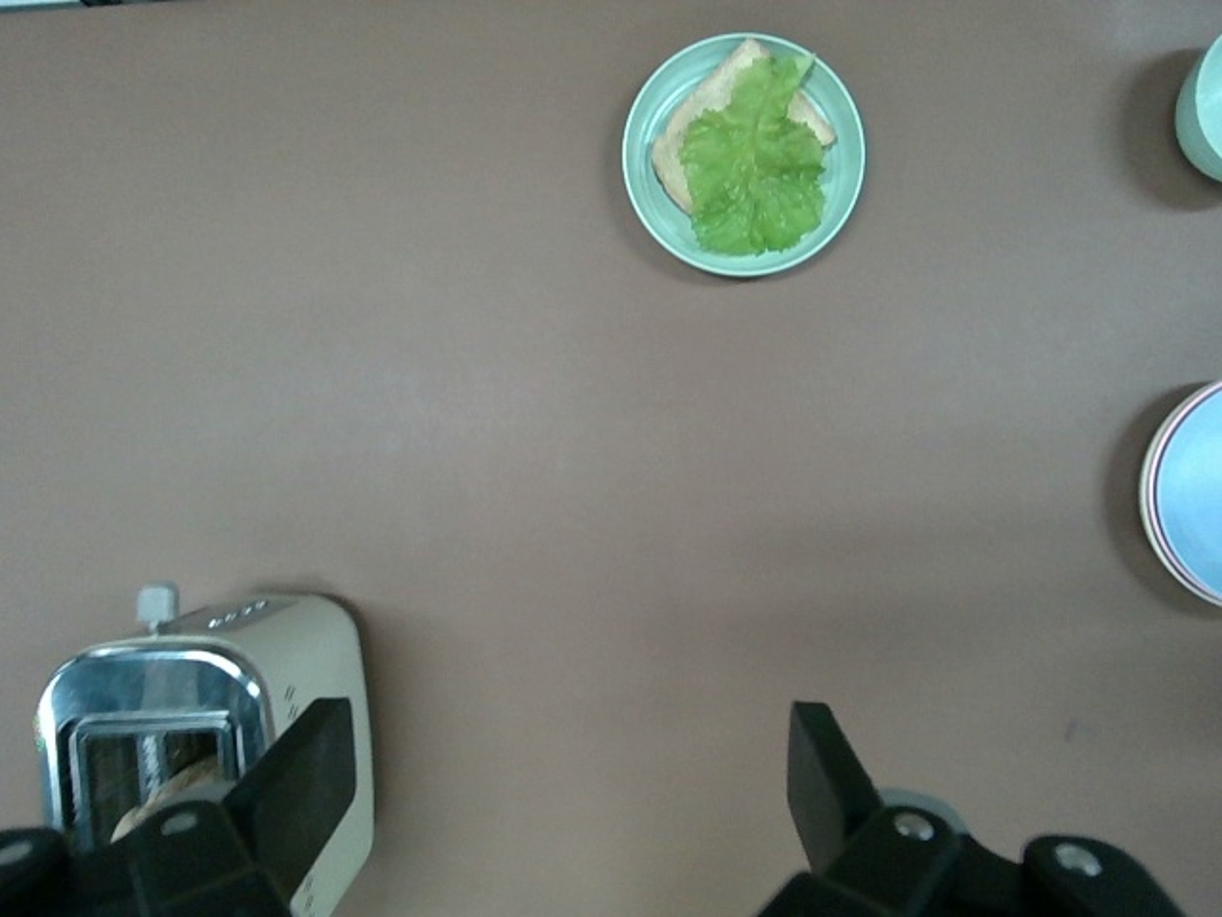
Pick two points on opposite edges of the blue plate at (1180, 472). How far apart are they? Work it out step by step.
Physical span ≈ 14.3 cm
Opposite edges: (1180, 405), (1180, 581)
Apparent span = 581 - 405 = 176 px
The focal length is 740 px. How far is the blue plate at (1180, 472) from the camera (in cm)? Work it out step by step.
Distance from the camera = focal length × physical span / apparent span = 740 × 14.3 / 176 = 60.1 cm
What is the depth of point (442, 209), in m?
0.632
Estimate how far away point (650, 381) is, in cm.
63.2
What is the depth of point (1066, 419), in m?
0.628
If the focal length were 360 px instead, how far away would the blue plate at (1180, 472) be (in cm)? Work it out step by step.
Distance from the camera = focal length × physical span / apparent span = 360 × 14.3 / 176 = 29.2 cm
